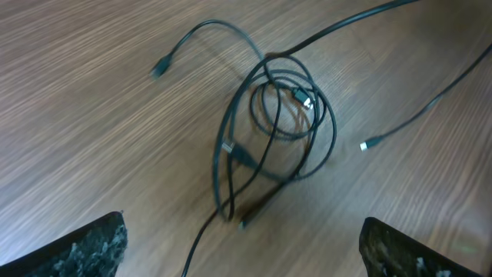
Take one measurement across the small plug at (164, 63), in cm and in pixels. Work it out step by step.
True span ≈ 3.0 cm
Opposite edges: (152, 75), (172, 56)
Apparent span = √((172 - 152)² + (75 - 56)²) = 28 px
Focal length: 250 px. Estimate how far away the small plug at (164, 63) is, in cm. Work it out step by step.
Depth = focal length · true span / apparent span = 250 · 3.0 / 28 = 26.8 cm
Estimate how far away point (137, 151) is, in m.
0.24
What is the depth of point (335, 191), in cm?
31.0
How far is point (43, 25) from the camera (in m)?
0.23
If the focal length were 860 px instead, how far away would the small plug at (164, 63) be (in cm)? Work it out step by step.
Depth = focal length · true span / apparent span = 860 · 3.0 / 28 = 92.1 cm
